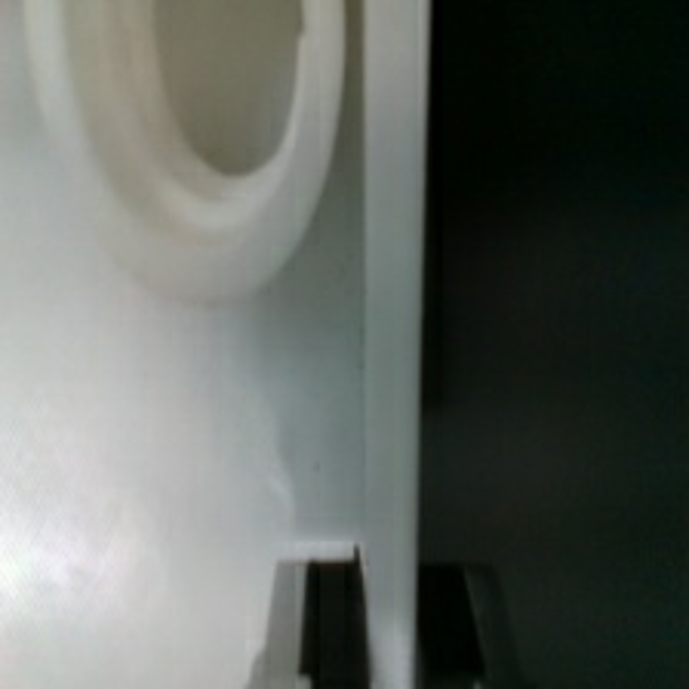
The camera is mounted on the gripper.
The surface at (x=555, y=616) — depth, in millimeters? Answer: It's about 138 millimeters away.
